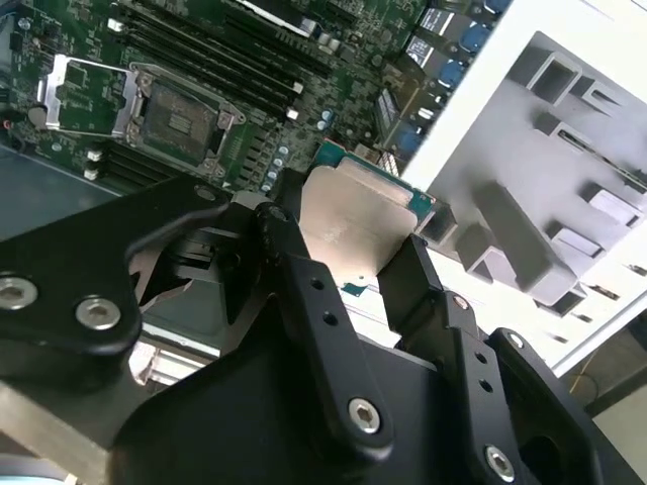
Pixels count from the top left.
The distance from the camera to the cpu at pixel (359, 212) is 5.6 inches.
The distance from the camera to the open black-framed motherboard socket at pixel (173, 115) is 13.7 inches.
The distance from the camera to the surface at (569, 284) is 10.6 inches.
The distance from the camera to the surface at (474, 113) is 7.5 inches.
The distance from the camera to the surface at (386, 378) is 3.2 inches.
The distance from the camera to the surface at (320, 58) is 12.6 inches.
